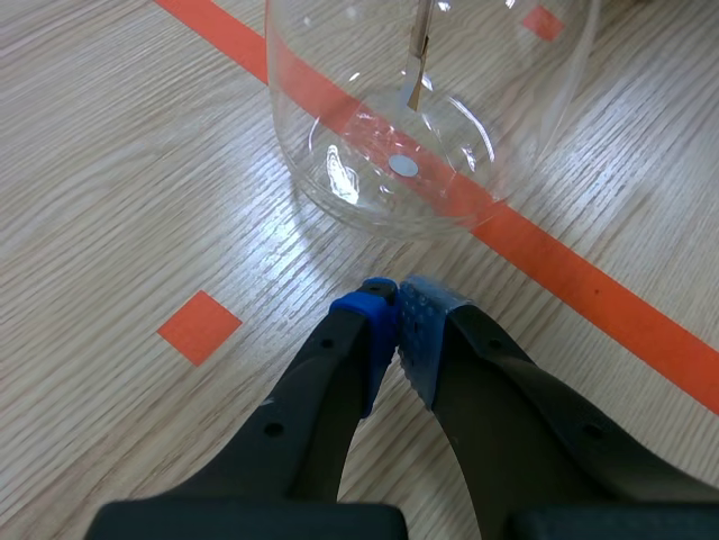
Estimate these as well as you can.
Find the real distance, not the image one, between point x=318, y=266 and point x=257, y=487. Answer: Around 10.5 centimeters
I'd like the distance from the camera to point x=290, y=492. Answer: Around 5.6 centimeters
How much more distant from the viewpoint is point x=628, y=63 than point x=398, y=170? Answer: Around 3.0 centimeters
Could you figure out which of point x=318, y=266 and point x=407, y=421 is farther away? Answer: Point x=318, y=266
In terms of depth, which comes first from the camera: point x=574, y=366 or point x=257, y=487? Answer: Point x=257, y=487
